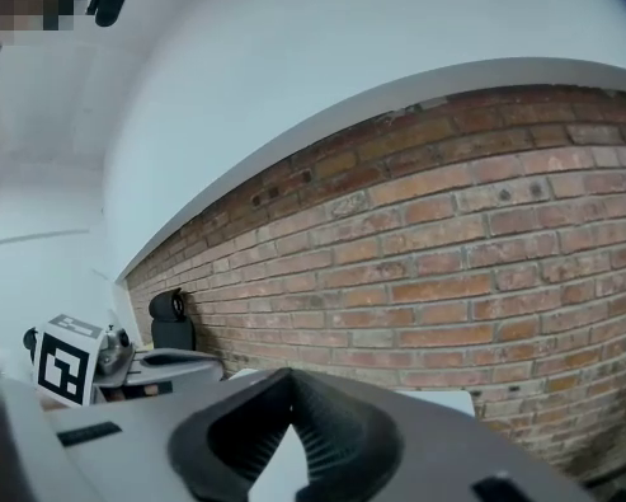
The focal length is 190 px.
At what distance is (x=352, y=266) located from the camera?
0.480m

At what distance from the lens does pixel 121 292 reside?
1.589m

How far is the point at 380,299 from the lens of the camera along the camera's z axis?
44.6 centimetres

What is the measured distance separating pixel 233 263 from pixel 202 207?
243 millimetres

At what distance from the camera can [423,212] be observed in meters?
0.395

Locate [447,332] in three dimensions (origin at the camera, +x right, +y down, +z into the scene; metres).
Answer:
(0.314, 0.177, 0.370)

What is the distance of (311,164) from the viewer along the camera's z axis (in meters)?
0.510

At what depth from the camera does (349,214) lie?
473 millimetres

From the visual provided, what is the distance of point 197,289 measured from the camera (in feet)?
2.696

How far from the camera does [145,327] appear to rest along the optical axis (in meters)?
1.444

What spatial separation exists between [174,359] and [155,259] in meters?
1.269

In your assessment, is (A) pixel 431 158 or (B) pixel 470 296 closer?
(B) pixel 470 296

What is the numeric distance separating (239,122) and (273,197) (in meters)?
0.229

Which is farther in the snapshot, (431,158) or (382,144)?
(382,144)

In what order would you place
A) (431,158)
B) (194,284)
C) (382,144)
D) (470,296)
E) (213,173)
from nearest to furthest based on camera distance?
1. (470,296)
2. (431,158)
3. (382,144)
4. (213,173)
5. (194,284)

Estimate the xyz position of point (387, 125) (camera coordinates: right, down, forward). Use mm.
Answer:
(178, -301, 412)

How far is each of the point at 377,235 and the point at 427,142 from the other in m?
0.241

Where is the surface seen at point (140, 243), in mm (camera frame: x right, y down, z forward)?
(-967, -74, 855)

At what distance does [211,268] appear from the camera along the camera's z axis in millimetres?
753

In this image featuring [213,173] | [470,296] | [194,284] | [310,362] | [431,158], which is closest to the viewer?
[470,296]

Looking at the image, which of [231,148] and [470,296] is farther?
[231,148]

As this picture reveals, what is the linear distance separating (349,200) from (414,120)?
24.5cm

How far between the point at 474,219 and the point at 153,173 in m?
1.165
